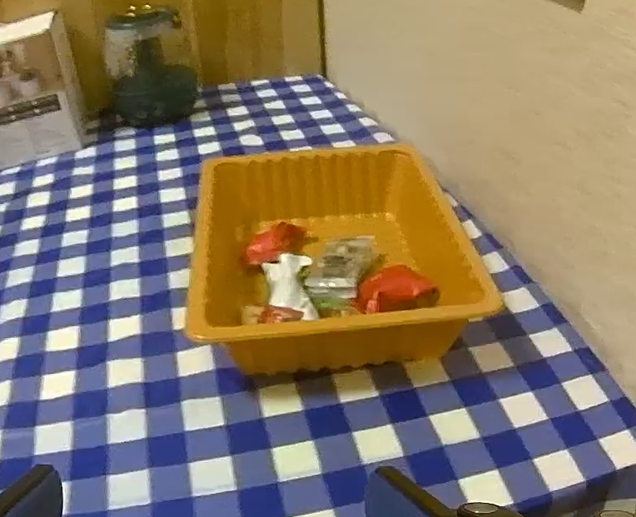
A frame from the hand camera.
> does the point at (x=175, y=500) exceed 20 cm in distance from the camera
Yes
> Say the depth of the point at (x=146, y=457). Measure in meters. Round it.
0.39
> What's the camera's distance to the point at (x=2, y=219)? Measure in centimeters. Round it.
67
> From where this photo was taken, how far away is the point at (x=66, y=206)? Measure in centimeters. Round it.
68
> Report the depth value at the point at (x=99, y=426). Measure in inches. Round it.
16
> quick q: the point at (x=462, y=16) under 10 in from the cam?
No
